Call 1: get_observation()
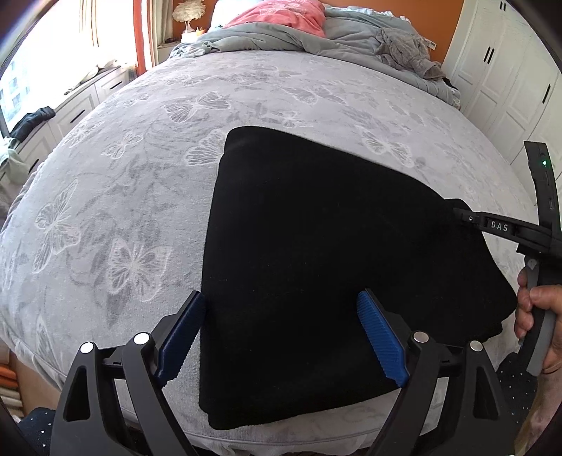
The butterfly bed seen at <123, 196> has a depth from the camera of 18.9 cm.
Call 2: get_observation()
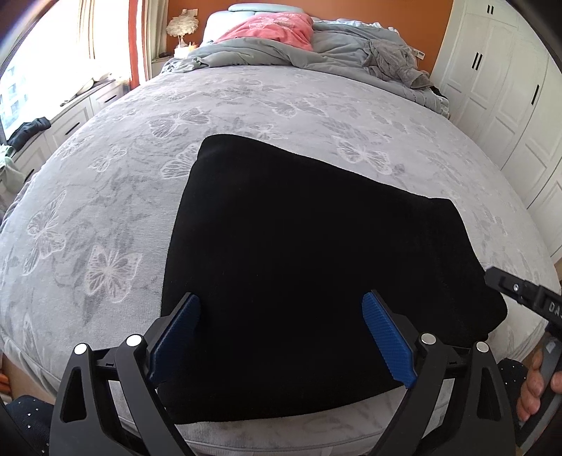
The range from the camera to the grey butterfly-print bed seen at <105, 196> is 20.0 cm.
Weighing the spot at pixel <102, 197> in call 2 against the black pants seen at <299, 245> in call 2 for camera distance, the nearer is the black pants seen at <299, 245> in call 2.
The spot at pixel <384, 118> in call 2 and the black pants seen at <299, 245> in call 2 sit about 57.0 cm from each other.
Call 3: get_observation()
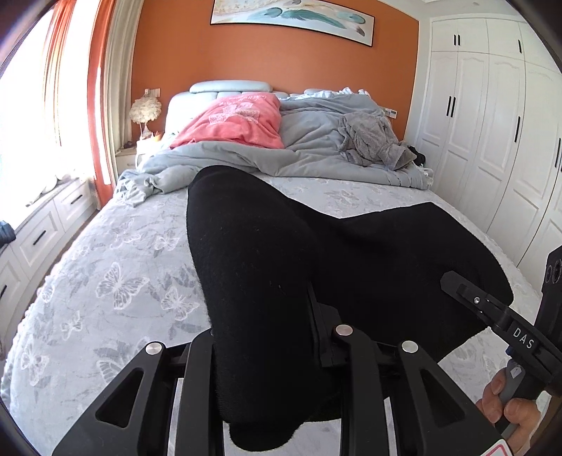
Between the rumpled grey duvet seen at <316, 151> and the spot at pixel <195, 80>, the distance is 123.3 cm.
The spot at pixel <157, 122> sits 147.3 cm from the camera.
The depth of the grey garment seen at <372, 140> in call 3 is 104.2 cm.
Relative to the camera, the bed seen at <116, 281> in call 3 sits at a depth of 34.6 cm.
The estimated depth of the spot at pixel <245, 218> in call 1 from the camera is 14.6 cm.
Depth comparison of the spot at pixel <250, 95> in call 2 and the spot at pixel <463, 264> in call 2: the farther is the spot at pixel <250, 95> in call 2.
